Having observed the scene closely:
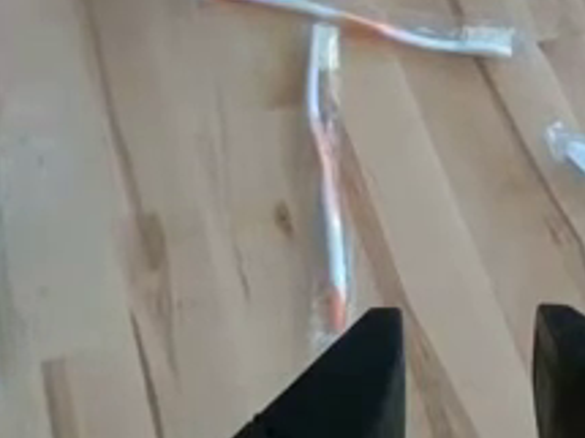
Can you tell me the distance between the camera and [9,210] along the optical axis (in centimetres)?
46.4

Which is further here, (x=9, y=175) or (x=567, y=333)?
(x=9, y=175)

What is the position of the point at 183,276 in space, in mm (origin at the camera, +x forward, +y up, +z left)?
(449, -28, 52)

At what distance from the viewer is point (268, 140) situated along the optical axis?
48.8 cm

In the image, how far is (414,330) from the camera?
0.437 metres

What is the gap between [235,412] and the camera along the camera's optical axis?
41.7 centimetres

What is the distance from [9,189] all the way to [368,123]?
19.0cm

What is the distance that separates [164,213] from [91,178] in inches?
1.71

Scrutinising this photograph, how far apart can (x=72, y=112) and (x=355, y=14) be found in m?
0.170

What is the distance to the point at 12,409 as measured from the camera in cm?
41.6

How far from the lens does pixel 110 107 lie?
1.623 feet

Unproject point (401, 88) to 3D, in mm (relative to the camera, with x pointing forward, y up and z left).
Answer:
(506, 75, -63)

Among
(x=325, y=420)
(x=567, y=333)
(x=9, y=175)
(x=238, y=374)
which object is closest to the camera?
(x=325, y=420)

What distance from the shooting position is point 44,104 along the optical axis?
1.622 feet

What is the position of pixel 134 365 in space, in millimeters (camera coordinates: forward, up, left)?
(426, -68, 72)

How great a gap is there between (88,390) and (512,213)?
0.231 meters

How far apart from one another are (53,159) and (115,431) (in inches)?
5.89

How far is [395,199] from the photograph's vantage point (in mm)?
471

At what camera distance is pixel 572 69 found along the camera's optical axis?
516 mm

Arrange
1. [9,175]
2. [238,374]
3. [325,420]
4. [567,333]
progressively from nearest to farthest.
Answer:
[325,420] < [567,333] < [238,374] < [9,175]

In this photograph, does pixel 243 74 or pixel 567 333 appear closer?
pixel 567 333

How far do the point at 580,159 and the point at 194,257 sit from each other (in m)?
0.215
